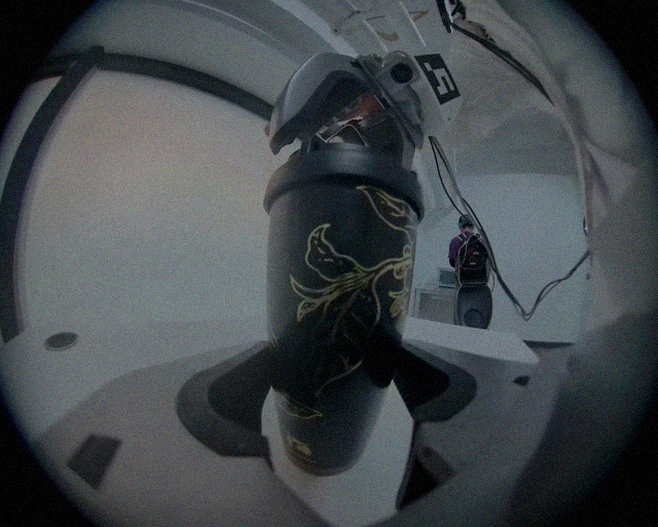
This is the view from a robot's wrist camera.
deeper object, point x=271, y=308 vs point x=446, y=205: point x=446, y=205
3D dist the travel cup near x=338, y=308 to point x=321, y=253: 1.1in
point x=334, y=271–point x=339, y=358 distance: 1.8in
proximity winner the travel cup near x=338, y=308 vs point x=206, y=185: the travel cup near x=338, y=308
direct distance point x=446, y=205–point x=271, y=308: 113.2in
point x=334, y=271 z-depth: 2.9in
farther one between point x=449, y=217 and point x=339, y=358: point x=449, y=217
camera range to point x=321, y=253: 2.9in
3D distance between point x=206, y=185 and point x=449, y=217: 114.2in
